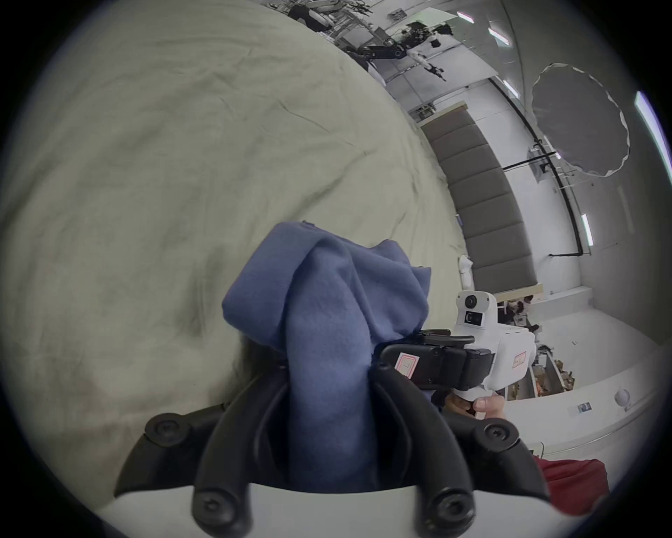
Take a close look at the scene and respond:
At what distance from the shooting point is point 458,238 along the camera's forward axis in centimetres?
73.6

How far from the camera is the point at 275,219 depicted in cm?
13.0

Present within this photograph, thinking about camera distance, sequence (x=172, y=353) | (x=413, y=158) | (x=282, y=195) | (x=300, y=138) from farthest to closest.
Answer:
1. (x=413, y=158)
2. (x=300, y=138)
3. (x=282, y=195)
4. (x=172, y=353)

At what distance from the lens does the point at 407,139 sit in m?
0.543

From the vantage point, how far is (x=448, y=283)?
43.6 centimetres

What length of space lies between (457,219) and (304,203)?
0.957 meters

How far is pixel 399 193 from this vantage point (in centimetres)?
31.3

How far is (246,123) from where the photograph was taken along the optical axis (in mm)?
125

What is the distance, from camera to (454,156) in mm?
886

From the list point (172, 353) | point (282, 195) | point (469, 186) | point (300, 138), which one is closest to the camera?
point (172, 353)

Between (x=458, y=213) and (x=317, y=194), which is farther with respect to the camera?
(x=458, y=213)

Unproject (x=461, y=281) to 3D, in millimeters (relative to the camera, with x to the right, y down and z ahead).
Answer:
(426, 37, 589)

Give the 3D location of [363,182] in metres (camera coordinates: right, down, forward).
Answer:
(0.035, -0.110, 0.233)

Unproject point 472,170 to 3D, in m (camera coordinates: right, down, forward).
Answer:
(0.742, -0.543, 0.825)

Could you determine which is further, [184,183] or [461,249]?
[461,249]

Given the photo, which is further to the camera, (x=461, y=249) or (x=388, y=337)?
(x=461, y=249)

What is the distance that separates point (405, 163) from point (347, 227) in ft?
1.122

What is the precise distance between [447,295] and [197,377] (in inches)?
18.55

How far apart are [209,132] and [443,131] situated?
132.7cm

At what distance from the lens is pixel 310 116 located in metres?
0.190

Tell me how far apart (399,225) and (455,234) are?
22.02 inches

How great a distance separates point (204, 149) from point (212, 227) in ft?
0.193

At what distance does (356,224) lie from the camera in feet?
0.652
